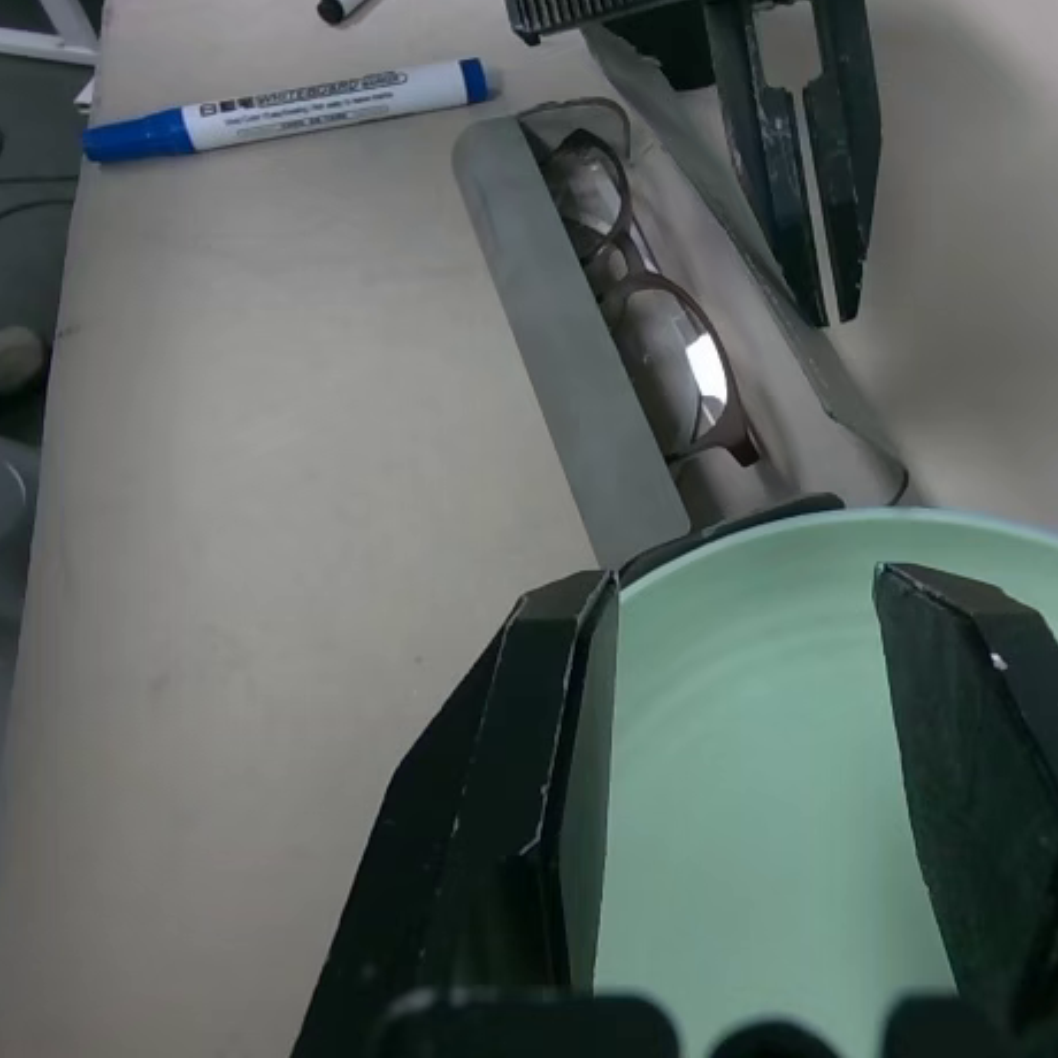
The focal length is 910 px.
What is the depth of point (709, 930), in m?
0.156
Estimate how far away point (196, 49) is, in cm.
28.0
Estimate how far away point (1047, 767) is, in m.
0.065
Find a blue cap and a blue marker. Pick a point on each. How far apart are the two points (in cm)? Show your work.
Blue cap: at (155, 136), depth ≈ 24.9 cm
Blue marker: at (385, 93), depth ≈ 26.0 cm
Offset in the image plane ≈ 6.4 cm
Depth offset = 26.0 - 24.9 = 1.1 cm
Total distance = √(offset in the image plane² + depth offset²) = √(6.4² + 1.1²) = 6.5 cm
